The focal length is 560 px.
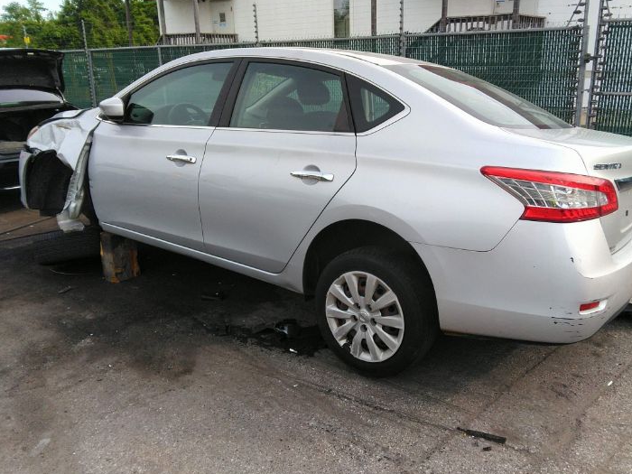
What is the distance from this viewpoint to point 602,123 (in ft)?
27.4

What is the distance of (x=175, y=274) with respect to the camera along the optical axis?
487cm

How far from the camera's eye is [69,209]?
4.57 metres

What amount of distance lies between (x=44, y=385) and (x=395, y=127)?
7.73 feet

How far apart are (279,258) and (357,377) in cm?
82

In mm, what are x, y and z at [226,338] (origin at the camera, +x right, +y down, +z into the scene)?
(-579, 654, 3679)

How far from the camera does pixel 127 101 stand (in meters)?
4.26

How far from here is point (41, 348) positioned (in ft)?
11.8

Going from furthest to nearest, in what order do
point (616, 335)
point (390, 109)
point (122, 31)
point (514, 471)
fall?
point (122, 31)
point (616, 335)
point (390, 109)
point (514, 471)

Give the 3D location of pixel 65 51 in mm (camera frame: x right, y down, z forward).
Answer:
(-5648, -4199, 12974)

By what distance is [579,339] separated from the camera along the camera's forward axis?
8.32 ft

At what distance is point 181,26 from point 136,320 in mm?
26231

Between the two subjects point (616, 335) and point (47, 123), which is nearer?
point (616, 335)

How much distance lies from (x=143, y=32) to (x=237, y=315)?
44.8 meters

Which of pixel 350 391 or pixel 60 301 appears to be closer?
pixel 350 391

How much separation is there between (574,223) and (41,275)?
14.1ft

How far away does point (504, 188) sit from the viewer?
8.10ft

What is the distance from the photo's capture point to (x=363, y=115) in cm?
300

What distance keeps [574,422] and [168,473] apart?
6.25ft

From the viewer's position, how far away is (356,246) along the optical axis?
314 centimetres

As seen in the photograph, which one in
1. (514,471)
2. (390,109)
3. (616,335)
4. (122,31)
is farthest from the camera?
(122,31)

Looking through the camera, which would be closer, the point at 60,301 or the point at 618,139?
the point at 618,139

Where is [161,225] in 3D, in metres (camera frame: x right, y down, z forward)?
(-1.09, -0.08, 4.04)
